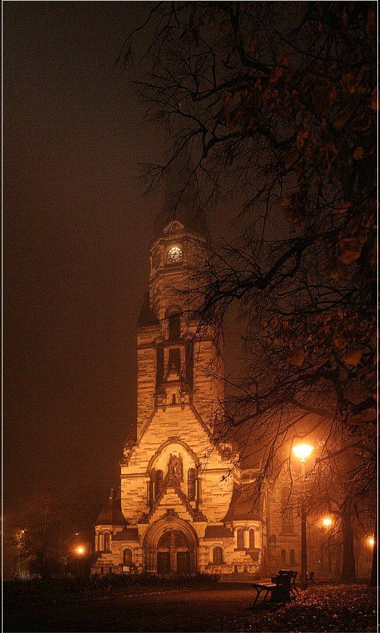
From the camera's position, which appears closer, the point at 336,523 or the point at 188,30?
the point at 188,30

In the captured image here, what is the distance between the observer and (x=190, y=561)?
4659cm

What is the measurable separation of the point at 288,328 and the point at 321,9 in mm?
3765

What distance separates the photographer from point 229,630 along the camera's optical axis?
12.0m

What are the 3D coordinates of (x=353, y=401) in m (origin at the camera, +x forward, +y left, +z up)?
(17.34, -4.28, -2.22)

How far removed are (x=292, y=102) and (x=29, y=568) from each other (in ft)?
167

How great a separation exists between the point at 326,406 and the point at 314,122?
32.9 ft

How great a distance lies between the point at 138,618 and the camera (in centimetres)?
1517

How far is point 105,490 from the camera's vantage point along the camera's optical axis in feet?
262

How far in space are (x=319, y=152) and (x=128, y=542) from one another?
46.3 m

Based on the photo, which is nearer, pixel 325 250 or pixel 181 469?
pixel 325 250

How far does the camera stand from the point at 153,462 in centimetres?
5084

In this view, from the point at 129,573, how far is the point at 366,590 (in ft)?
77.4

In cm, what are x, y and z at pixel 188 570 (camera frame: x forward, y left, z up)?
(4637, 11, -1776)

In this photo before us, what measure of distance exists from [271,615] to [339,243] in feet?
35.4

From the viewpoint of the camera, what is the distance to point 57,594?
23167 millimetres

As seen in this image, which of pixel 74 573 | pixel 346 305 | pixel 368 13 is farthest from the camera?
pixel 74 573

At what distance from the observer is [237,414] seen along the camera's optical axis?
1098 centimetres

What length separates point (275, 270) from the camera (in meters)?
8.83

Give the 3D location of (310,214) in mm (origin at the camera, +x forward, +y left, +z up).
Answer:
(7133, -1290, 1100)

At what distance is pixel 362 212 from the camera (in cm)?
661

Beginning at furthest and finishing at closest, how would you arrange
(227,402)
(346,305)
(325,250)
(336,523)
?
(336,523) > (227,402) > (346,305) > (325,250)

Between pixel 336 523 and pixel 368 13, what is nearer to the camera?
pixel 368 13
